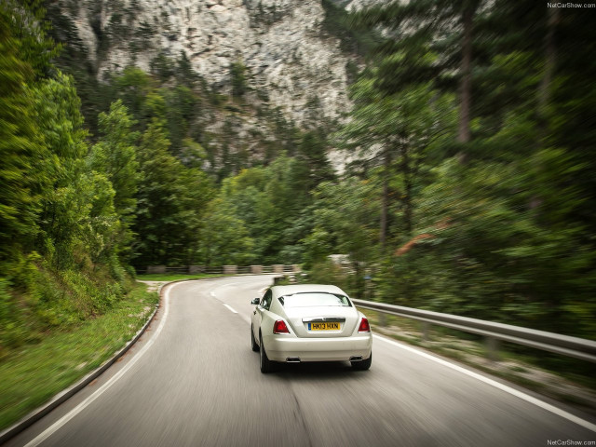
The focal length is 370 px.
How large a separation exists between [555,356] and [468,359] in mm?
1457

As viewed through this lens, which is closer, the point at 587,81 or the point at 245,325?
the point at 587,81

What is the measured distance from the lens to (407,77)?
1334 centimetres

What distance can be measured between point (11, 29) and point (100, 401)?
10476mm

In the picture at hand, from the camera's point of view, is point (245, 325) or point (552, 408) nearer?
point (552, 408)

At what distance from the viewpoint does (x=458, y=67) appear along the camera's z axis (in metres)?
13.1

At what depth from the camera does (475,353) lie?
23.2 feet

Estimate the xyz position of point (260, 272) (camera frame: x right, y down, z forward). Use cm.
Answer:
(-496, 643, 4856)

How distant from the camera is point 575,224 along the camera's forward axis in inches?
289

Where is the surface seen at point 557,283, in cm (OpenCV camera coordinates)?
(493, 114, 702)

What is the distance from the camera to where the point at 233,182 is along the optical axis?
7544 cm

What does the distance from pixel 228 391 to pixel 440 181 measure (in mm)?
9877

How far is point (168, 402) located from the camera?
4.63 metres

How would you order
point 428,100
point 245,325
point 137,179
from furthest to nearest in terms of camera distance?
point 137,179 → point 428,100 → point 245,325

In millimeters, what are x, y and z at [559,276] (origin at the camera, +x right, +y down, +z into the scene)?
(4929, 993, 6969)

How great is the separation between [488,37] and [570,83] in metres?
4.79

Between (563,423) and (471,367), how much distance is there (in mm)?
2429

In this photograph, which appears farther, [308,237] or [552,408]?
[308,237]

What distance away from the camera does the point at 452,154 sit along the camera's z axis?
1221cm

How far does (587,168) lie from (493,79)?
20.1 feet

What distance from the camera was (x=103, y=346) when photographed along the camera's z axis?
305 inches

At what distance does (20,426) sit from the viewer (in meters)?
3.85

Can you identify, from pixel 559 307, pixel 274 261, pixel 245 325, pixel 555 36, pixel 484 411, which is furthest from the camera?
pixel 274 261
